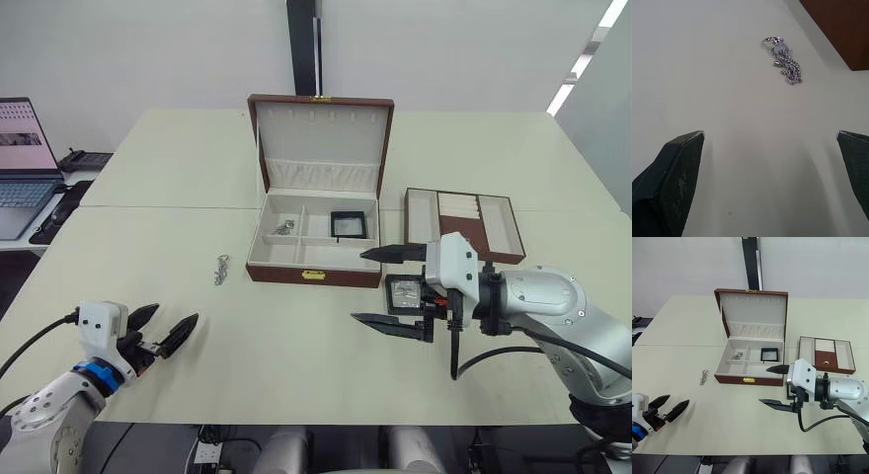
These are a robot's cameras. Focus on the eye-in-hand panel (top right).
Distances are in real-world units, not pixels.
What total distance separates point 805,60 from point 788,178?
0.116m

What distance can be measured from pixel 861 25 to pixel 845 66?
0.118 ft

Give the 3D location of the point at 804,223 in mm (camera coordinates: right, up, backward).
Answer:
(28, -54, -98)

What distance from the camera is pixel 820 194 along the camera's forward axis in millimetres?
107

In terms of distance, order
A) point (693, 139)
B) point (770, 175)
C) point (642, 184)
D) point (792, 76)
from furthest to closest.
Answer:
1. point (792, 76)
2. point (770, 175)
3. point (693, 139)
4. point (642, 184)

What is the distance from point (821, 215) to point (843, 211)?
0.042 ft

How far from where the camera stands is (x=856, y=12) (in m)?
0.157

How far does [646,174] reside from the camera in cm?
6.1

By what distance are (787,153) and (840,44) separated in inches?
5.06

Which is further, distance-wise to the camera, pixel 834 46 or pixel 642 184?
pixel 834 46

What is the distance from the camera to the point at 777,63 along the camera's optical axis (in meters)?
0.170

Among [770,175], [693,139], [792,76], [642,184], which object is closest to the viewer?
[642,184]

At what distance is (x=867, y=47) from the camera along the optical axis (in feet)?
0.507

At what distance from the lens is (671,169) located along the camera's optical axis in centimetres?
6.3

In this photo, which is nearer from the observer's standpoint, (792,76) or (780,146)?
(780,146)

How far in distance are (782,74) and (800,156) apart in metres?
0.077

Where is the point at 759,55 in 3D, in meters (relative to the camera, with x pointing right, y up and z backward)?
(0.008, 0.059, -0.181)

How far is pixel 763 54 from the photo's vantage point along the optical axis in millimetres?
183

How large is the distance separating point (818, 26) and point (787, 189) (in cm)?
18.7

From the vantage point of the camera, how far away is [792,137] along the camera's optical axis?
12.8 centimetres

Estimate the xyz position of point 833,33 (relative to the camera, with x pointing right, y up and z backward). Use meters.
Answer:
(0.083, 0.085, -0.191)

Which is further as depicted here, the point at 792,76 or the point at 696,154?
the point at 792,76

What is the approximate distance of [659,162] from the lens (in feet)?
0.214
